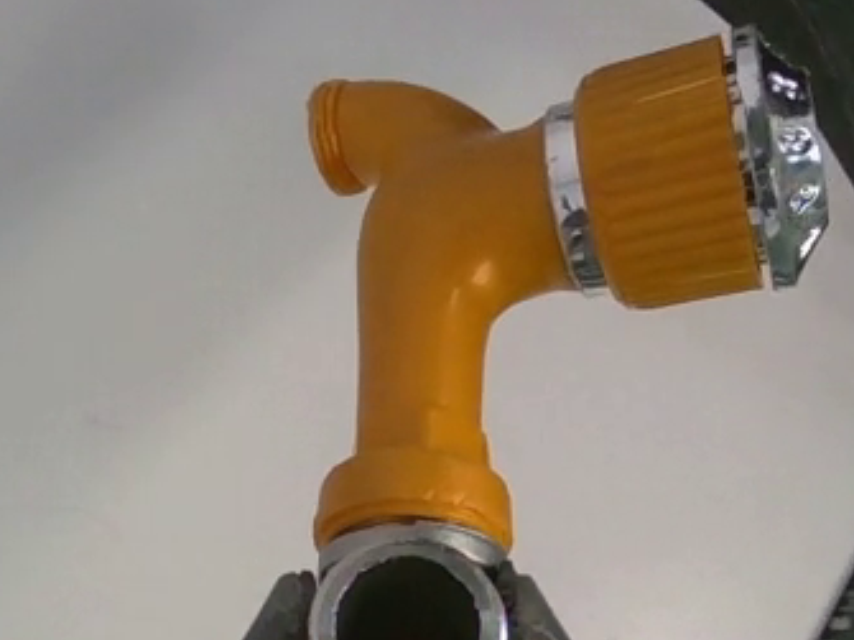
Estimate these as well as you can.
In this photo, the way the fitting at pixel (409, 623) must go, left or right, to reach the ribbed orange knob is right.
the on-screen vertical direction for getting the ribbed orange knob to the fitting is down
